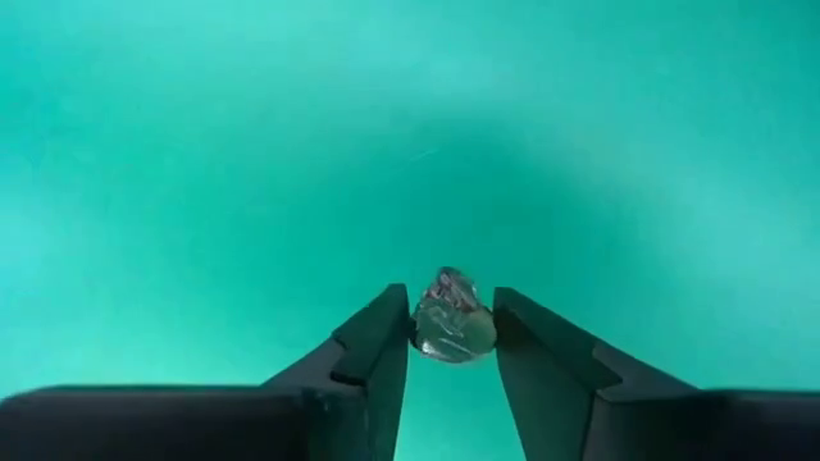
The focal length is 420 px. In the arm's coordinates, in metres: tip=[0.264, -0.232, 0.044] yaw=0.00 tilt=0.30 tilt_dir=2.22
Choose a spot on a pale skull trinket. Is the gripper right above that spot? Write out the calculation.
Pale skull trinket: pixel (451, 318)
Where the gripper would land: (454, 304)
Gap right in the picture ≈ 0.001 m
Gap up in the picture ≈ 0.003 m
Picture right, in the arm's axes = (cos(yaw), sin(yaw)) = (cos(0.00), sin(0.00)) = (1.000, 0.000)
Picture up, in the arm's axes = (-sin(yaw), cos(yaw)) = (0.000, 1.000)
Move = gap right × picture right + gap up × picture up = 0.001 × (1.000, 0.000) + 0.003 × (0.000, 1.000) = (0.001, 0.003) m
New position = tip + move = (0.264, -0.232) + (0.001, 0.003) = (0.265, -0.229) m
Distance to move = √(0.001² + 0.003²) = 0.003 m
Lined up (within 0.02 m)? 0.003 < 0.02, so yes
